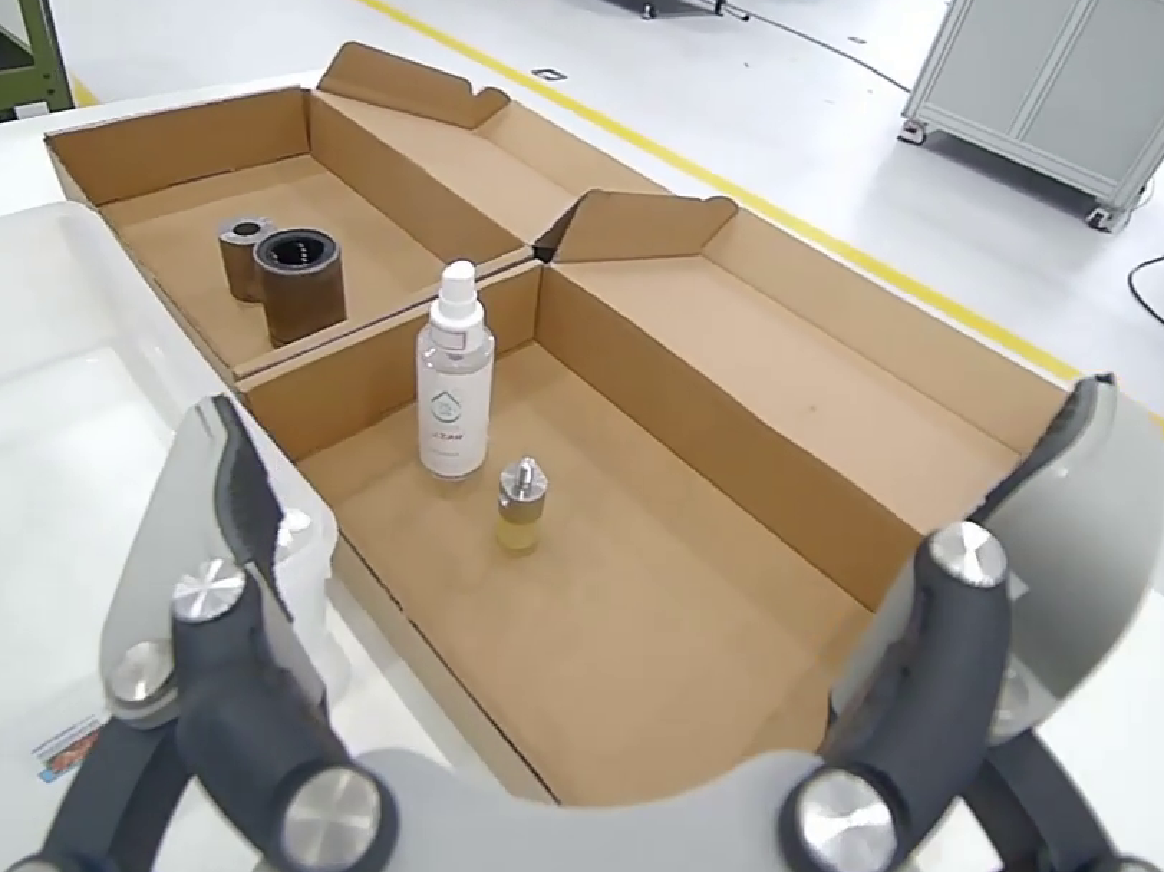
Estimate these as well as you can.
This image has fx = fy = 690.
**Question:** Would the white spray bottle go between two walls 0.05 m apart?
**Answer:** yes

**Question:** distance between the white spray bottle @ column 457, row 382 and the smaller metal cylinder @ column 237, row 256? Answer in m. Digits only.
**Answer:** 0.22

**Question:** Which is nearer to the camera, would you say: the smaller metal cylinder or the white spray bottle?
**Answer:** white spray bottle

